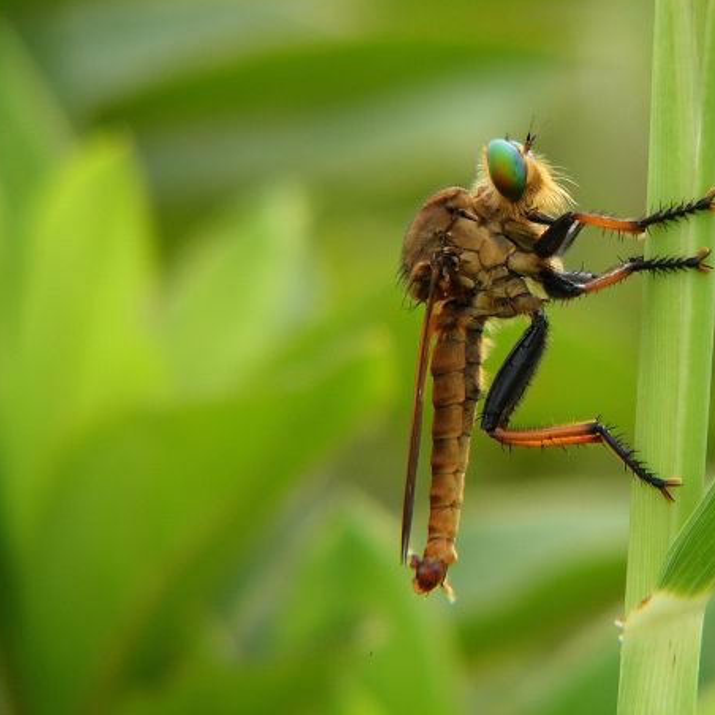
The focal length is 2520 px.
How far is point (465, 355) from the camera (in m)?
0.12
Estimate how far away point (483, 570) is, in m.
0.14
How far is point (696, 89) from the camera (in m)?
0.08
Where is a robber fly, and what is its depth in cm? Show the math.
Position in the image: (500, 283)
Edge pixels: (424, 590), (532, 135)
Span in pixels = √((532 − 424)² + (590 − 135)²) = 468 px
Real span ≈ 2.3 cm
Distance from the camera = focal length × real span / span in pixels = 2520 × 2.3 / 468 = 12.4 cm
